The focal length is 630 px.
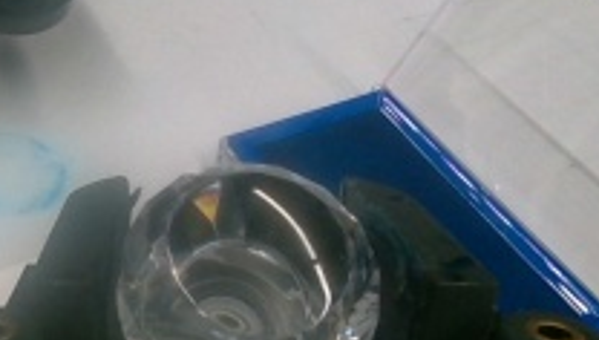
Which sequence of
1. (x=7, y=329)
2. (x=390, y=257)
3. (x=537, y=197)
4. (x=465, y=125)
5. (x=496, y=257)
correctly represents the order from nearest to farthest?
(x=7, y=329), (x=390, y=257), (x=496, y=257), (x=537, y=197), (x=465, y=125)

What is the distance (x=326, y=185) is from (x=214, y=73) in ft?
0.30

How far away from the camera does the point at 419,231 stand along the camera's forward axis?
91mm

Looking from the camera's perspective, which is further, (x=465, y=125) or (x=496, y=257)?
(x=465, y=125)

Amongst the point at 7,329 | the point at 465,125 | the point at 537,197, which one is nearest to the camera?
the point at 7,329

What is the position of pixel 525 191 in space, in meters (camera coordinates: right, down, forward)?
(0.098, 0.010, 0.300)

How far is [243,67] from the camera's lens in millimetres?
314

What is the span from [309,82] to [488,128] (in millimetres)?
88

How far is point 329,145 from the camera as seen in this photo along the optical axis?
0.883 feet

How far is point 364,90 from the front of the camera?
323mm

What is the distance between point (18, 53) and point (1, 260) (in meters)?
0.12

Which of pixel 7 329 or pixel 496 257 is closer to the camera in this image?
pixel 7 329

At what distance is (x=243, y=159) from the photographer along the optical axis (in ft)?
0.82

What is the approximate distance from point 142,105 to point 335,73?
0.332 feet

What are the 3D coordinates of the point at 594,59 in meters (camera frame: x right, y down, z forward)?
(0.105, -0.040, 0.254)

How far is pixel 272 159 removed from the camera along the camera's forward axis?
0.837 ft

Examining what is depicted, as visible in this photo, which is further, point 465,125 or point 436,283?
point 465,125

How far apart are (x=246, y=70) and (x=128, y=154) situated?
0.08 meters

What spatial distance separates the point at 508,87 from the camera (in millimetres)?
350

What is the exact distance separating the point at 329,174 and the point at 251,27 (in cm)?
11.8

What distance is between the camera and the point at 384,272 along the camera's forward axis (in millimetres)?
88

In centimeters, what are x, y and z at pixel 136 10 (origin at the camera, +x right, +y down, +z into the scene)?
(-8.6, -8.4, 32.6)

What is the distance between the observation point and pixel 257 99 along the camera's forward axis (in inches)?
11.83
